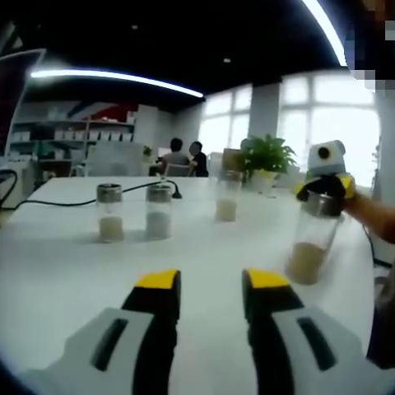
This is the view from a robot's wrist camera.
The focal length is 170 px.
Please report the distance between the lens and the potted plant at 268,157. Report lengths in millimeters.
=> 1008 mm.
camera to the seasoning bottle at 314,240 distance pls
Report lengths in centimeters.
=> 17 cm.
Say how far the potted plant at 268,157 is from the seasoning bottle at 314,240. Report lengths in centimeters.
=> 94 cm.
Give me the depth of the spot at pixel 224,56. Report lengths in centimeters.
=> 225 cm.
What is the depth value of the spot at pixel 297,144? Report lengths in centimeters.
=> 228 cm.
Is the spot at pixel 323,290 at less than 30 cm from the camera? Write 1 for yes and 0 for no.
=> 1
